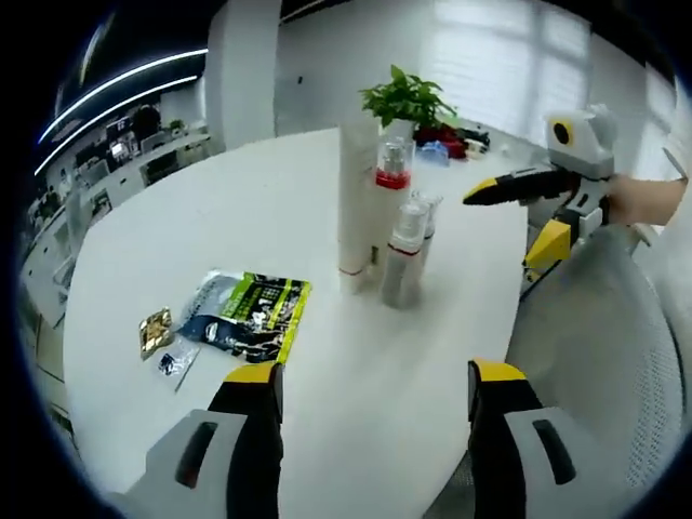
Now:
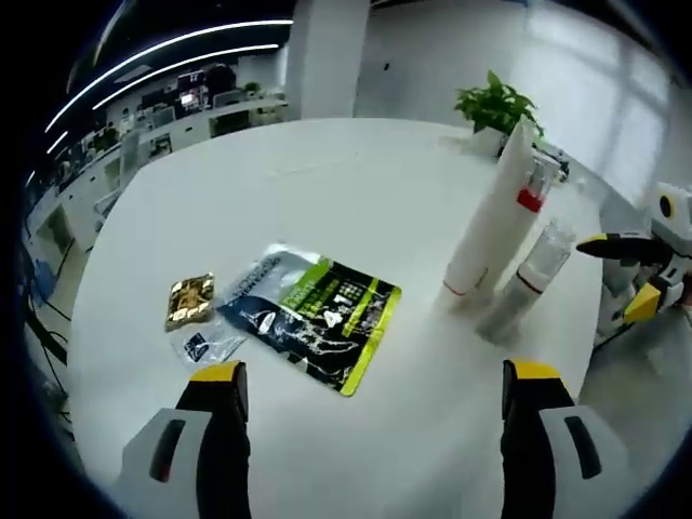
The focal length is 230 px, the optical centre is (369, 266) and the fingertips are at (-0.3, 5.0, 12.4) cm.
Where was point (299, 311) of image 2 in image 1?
[234, 317]
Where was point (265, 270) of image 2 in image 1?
[206, 294]
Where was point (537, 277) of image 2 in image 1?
[404, 242]
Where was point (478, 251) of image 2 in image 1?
[351, 234]
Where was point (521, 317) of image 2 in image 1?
[416, 281]
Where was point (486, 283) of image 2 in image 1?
[380, 259]
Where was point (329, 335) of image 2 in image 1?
[258, 330]
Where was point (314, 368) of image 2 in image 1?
[251, 356]
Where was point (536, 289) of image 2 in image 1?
[408, 252]
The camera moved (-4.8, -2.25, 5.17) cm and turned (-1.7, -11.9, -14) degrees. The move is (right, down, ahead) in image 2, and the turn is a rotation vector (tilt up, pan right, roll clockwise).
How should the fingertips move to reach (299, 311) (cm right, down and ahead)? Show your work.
Same point in image 1: (234, 317)
Lens distortion: noticeable, but triangulation still works here
With the camera's turn undone = (234, 317) rotated by (1.7, 11.9, 14) degrees = (286, 280)
Shift in y = 280 - 311 = -31 px
Pixels from centre = 280 - 266 = 14 px
Depth = (focal length * move down - pixels from centre * move ahead) / shift = (230 * (-2.25) - 14 * 5.17) / (-31) = (-517.5 - 72.38) / (-31) = -589.88 / (-31) = 19.0 cm
Right of the camera ~ -6.0 cm
Down from the camera ~ 3.9 cm
Offset = (right, down, depth) - fingertips = (-6.0, 3.9, 19.0) - (-0.3, 5.0, 12.4) = (-5.7, -1.1, 6.6) cm
Between the fingers? no
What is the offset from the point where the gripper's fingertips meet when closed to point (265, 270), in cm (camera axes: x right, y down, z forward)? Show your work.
Same point in image 1: (206, 294)
Lens distortion: too large to triangulate
Depth ~ 22.8 cm
Right of the camera ~ -11.1 cm
Down from the camera ~ 0.5 cm
Offset = (right, down, depth) - fingertips = (-11.1, 0.5, 22.8) - (-0.3, 5.0, 12.4) = (-10.8, -4.5, 10.4) cm
Between the fingers? no
